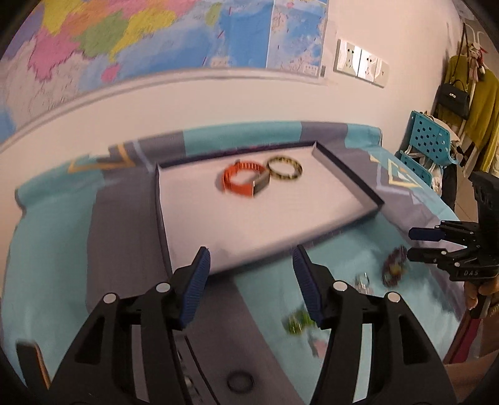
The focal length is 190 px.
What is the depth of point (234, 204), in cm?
25.1
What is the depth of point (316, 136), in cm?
43.1
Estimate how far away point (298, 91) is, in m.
0.355
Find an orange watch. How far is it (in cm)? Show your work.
Position in the image: (250, 189)
Edges: (223, 172), (268, 183)
Size in the image = √((268 − 223)² + (183 − 172)²) = 46 px
Real size ≈ 6.6 cm
Depth = focal length × real size / size in the image = 190 × 6.6 / 46 = 27.3 cm
